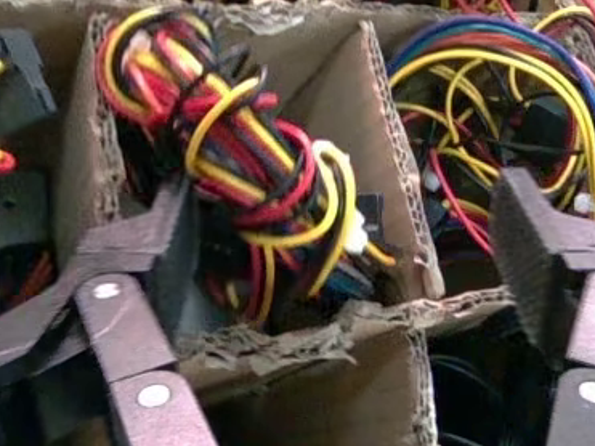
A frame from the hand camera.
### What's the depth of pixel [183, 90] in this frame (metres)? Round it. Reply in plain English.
The depth of pixel [183, 90] is 0.16 m.

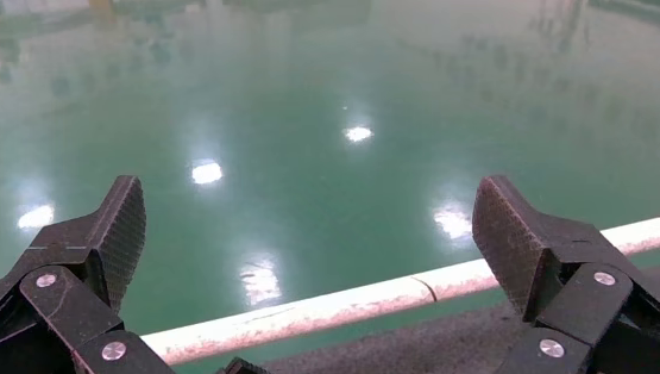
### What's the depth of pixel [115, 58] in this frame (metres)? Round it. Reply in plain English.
The depth of pixel [115, 58] is 3.23 m.

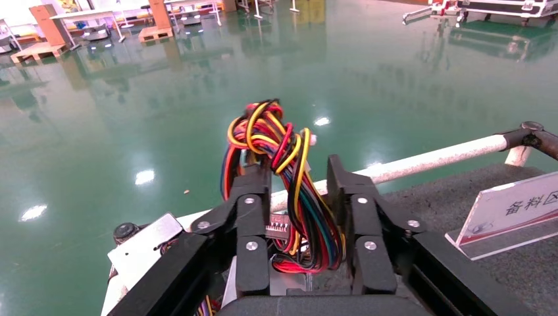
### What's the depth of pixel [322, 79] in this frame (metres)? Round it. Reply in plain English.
The depth of pixel [322, 79] is 3.10 m.

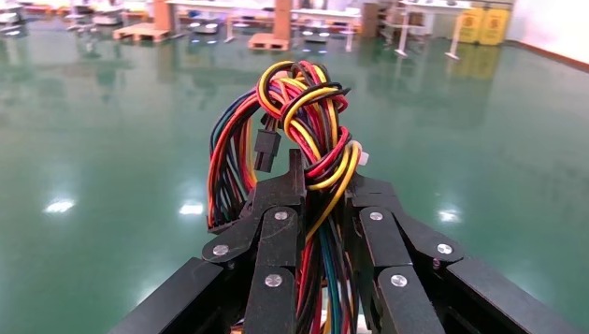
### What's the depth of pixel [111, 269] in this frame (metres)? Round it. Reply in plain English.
The depth of pixel [111, 269] is 1.83 m.

